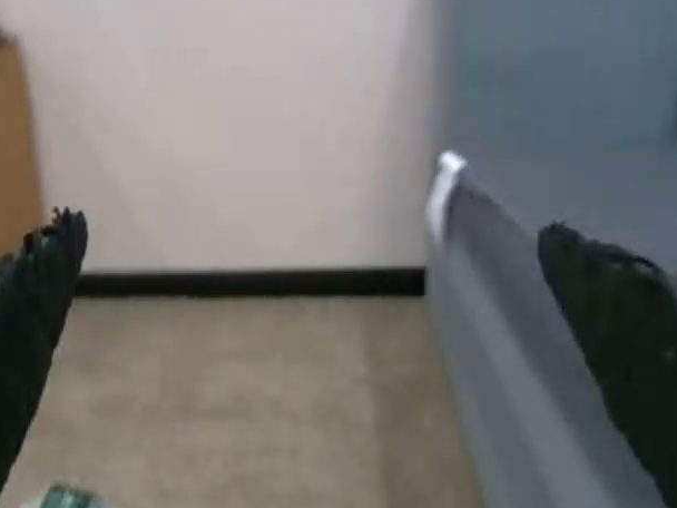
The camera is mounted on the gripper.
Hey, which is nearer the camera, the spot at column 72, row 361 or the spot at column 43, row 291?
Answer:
spot at column 43, row 291
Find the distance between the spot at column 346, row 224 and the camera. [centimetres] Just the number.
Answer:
116.9
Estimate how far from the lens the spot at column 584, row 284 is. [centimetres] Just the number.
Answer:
11.3
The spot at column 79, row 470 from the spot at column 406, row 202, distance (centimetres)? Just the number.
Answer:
73.5
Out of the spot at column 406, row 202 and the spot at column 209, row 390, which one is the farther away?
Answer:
spot at column 406, row 202
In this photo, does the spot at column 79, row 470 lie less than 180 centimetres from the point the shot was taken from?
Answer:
Yes.
